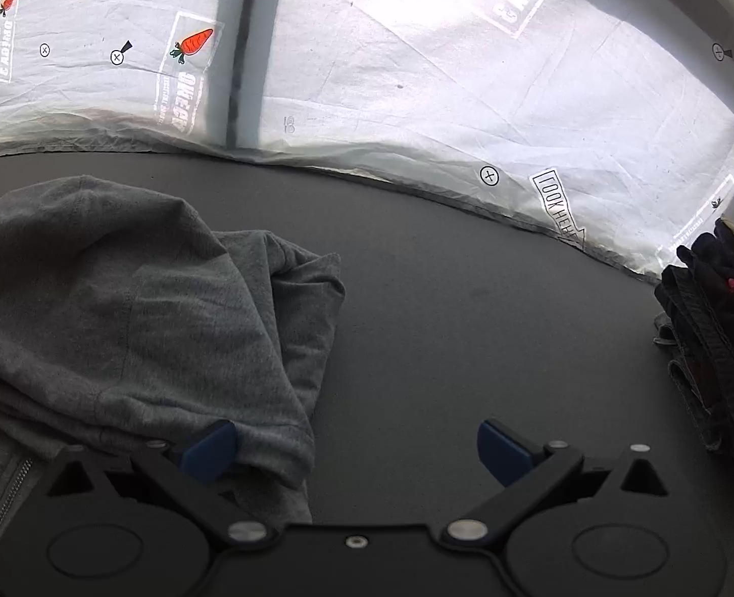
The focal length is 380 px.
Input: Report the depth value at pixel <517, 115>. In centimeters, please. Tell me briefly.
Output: The camera sees pixel <517, 115> at a depth of 44.0 centimeters.
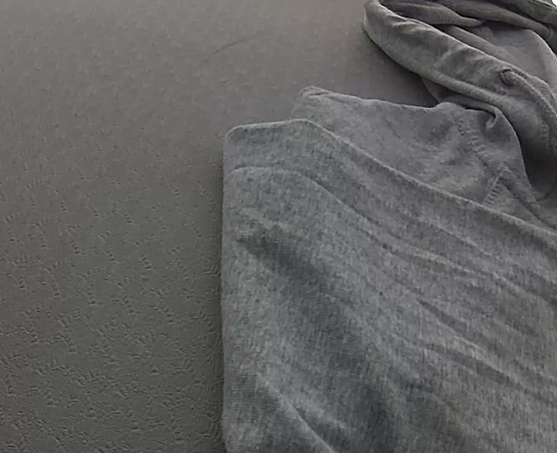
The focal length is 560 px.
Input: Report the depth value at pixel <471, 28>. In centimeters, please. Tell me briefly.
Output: The camera sees pixel <471, 28> at a depth of 38.9 centimeters.
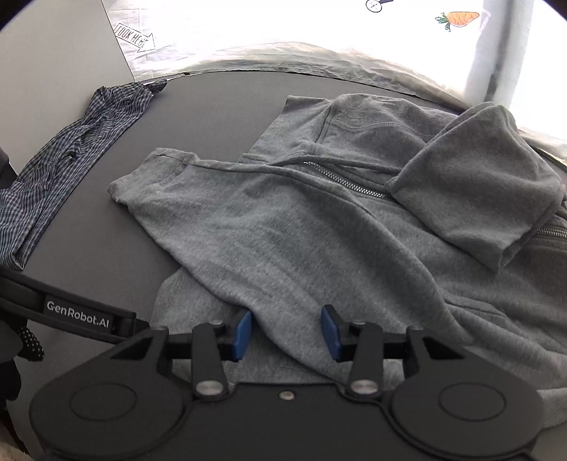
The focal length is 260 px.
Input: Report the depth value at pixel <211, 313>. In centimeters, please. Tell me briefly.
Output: The camera sees pixel <211, 313> at a depth of 14.9 centimeters.
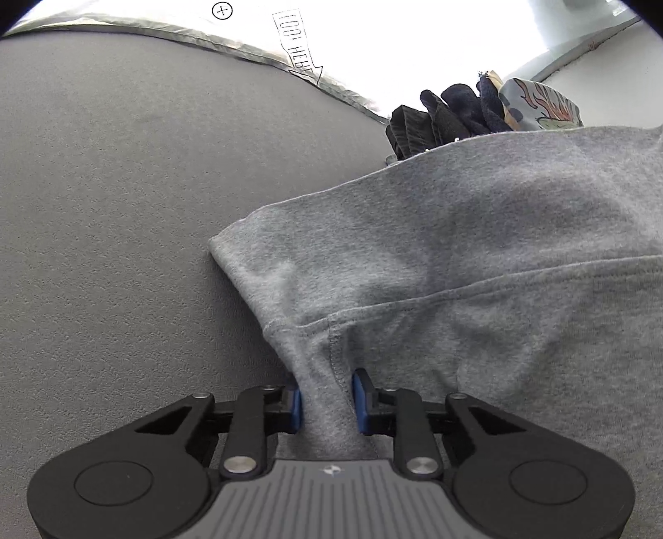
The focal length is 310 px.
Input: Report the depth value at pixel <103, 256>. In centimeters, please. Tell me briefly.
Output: The camera sees pixel <103, 256> at a depth of 14.0 centimeters.
